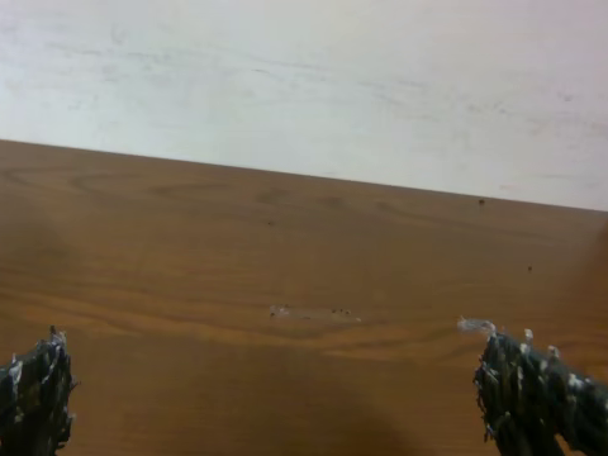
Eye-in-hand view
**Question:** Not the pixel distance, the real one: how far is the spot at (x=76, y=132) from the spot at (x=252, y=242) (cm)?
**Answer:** 32.5 centimeters or so.

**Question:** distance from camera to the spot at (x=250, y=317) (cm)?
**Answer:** Depth: 34.3 centimeters.

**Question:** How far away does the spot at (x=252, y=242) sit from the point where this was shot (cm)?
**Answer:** The camera is 43.8 centimeters from the spot at (x=252, y=242).

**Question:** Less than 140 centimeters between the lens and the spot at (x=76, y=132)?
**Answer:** Yes

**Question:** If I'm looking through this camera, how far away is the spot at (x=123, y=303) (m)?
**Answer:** Maybe 0.328 meters.

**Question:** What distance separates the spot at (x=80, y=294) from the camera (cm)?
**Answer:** Roughly 32.7 centimeters.

